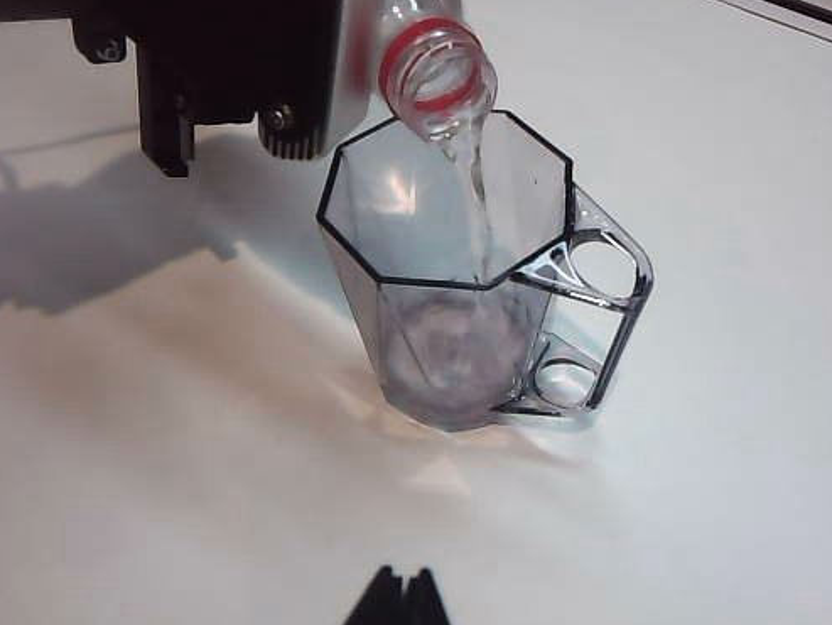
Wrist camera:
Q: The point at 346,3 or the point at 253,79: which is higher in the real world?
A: the point at 346,3
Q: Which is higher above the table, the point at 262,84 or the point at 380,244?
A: the point at 262,84
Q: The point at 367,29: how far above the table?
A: around 145 millimetres
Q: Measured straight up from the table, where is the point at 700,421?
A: around 0 millimetres
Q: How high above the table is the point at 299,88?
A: around 135 millimetres
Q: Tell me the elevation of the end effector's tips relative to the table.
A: around 169 millimetres
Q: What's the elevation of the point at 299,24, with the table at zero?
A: around 152 millimetres
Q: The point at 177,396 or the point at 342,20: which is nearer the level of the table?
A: the point at 177,396
